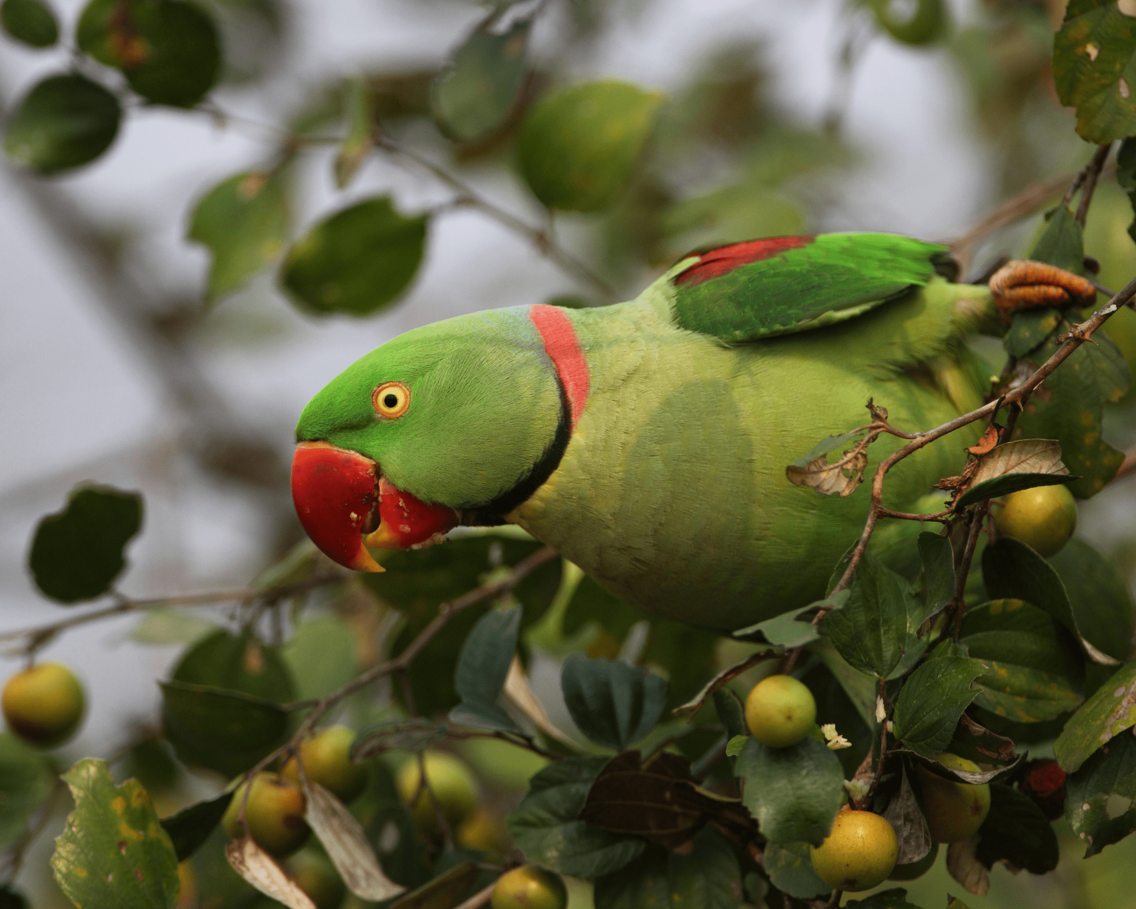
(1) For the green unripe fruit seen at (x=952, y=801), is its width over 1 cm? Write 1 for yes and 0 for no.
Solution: 1
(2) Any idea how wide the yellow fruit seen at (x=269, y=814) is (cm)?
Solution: 2.5
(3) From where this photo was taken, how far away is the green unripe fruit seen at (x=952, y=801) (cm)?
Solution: 36.8
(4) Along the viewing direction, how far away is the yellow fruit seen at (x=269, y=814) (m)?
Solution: 0.450
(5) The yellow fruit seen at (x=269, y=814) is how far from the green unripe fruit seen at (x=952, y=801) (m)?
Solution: 0.205
